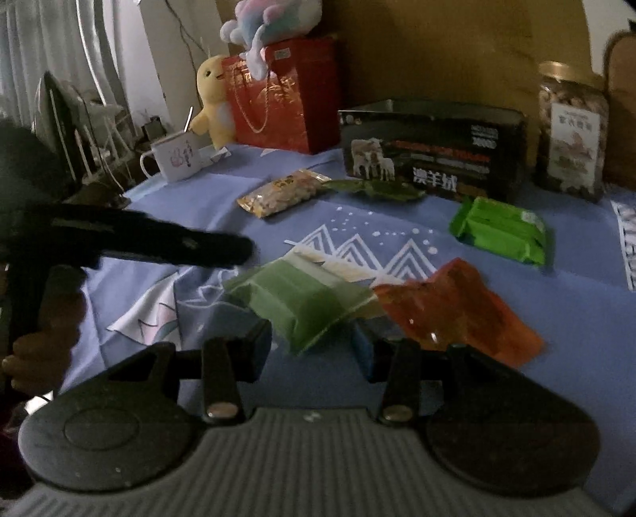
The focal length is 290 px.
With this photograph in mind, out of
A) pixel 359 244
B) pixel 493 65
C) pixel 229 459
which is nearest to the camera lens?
pixel 229 459

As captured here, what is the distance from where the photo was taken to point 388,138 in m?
0.28

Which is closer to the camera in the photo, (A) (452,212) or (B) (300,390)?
(B) (300,390)

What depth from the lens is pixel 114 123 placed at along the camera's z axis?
66.7 cm

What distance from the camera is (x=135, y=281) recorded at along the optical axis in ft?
0.84

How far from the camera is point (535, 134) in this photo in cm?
29.0

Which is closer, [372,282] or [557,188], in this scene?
[372,282]

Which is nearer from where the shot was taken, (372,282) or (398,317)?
(398,317)

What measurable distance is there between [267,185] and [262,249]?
0.10 meters

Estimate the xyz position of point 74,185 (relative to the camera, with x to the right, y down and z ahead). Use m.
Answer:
(-0.664, -0.196, 0.625)

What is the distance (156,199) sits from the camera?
43.8cm

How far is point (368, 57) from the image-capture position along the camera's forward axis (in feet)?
1.32

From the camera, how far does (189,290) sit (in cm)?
22.4

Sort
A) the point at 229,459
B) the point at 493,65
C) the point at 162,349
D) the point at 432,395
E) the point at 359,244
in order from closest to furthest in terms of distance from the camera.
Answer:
1. the point at 229,459
2. the point at 162,349
3. the point at 432,395
4. the point at 359,244
5. the point at 493,65

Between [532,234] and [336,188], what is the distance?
0.19 metres

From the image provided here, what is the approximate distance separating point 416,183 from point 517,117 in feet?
0.43

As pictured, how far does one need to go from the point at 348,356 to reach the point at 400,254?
3.54 inches

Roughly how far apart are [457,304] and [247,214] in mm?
227

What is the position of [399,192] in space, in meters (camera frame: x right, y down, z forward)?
(0.084, -0.059, 0.266)

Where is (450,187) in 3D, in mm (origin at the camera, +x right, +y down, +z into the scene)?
(133, -64, 253)

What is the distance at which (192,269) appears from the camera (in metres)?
0.25

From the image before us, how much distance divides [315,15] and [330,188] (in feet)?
1.01

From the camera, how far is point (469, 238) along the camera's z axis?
0.630ft
